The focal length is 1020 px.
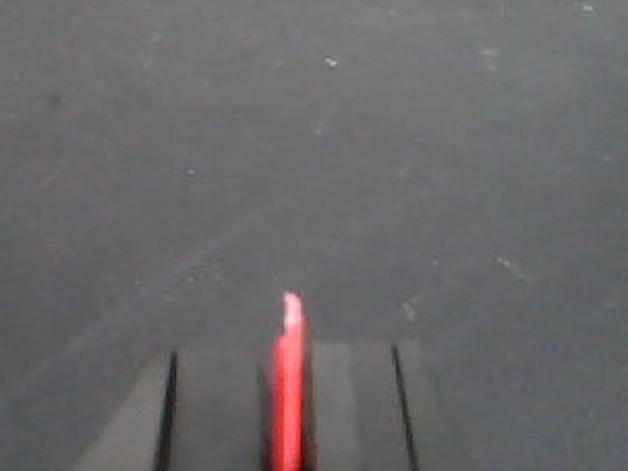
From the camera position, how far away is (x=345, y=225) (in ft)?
0.953

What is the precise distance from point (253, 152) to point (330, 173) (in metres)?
0.024

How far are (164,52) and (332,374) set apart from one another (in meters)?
0.226

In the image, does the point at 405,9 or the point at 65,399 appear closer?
the point at 65,399

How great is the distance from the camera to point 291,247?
27.9 cm

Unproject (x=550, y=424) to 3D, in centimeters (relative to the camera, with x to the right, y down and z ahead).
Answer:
(6.0, 4.8, 26.7)

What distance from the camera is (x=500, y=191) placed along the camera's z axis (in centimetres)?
32.2

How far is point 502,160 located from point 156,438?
0.821 ft

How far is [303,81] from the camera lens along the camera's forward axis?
12.88 inches

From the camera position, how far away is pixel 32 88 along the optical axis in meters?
0.286

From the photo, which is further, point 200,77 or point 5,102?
point 200,77

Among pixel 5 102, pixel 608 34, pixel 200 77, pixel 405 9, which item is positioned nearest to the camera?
pixel 5 102

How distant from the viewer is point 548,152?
343 mm

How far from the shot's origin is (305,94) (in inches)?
12.73

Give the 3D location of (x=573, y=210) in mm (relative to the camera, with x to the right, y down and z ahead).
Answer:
(82, -8, 327)

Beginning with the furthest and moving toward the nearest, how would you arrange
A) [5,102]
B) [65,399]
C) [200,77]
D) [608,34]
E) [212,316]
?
1. [608,34]
2. [200,77]
3. [5,102]
4. [212,316]
5. [65,399]

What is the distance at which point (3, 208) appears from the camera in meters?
0.256

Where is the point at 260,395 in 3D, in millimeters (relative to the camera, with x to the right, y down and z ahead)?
(-5, 16, 105)

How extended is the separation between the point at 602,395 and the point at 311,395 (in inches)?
7.67

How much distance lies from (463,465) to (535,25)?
0.325m

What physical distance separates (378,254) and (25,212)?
9.6 centimetres

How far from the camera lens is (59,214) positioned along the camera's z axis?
260mm
